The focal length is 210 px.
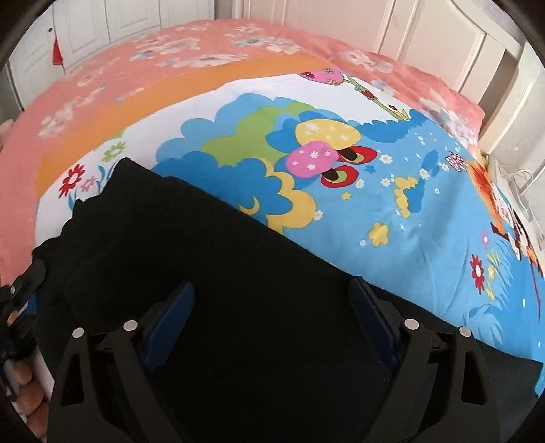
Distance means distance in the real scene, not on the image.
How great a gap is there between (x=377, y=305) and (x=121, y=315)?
0.137m

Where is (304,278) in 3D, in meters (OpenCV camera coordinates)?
(0.017, 0.030, 0.117)

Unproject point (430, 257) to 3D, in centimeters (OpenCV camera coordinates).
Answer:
(13.0, 2.5, 13.8)

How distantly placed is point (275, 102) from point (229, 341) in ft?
0.824

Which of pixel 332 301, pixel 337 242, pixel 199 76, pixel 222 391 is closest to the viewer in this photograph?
pixel 222 391

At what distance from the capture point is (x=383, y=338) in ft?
0.222

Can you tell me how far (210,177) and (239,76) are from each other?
0.706ft

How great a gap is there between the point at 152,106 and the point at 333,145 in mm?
239

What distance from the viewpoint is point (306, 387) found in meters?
0.088

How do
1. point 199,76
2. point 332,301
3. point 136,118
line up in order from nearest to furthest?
point 332,301 < point 136,118 < point 199,76

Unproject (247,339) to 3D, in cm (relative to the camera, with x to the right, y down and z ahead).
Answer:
(-1.4, 5.9, 9.9)

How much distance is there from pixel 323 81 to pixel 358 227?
0.277 meters

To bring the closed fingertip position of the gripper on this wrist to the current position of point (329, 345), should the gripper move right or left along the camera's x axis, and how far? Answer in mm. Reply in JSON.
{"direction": "right", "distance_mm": 30}

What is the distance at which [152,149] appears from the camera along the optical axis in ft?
0.569

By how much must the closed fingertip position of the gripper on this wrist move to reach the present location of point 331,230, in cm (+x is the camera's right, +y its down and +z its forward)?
(4.1, -3.4, 2.1)

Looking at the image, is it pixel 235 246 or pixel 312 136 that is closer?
pixel 235 246

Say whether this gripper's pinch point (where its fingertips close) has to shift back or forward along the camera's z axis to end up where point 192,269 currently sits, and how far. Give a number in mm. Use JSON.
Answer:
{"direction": "back", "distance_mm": 19}

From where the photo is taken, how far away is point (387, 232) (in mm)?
152

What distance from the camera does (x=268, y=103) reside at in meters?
0.224

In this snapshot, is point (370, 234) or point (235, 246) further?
point (370, 234)

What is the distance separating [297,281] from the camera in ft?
0.381

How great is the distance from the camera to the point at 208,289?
107 mm

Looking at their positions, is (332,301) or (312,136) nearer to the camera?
(332,301)

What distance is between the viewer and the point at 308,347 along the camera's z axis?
100 millimetres

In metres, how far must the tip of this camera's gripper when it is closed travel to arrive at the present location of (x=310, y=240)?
0.039

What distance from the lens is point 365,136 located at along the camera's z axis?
223mm

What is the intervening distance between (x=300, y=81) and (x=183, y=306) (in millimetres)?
330
